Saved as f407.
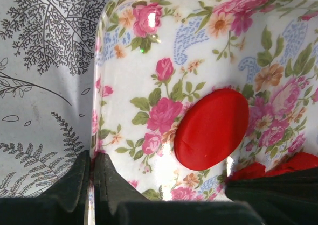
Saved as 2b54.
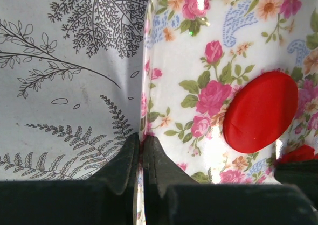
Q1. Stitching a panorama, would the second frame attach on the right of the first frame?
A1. no

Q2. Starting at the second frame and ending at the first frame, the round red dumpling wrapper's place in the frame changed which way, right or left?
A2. left

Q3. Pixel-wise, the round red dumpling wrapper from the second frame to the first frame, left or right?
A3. left

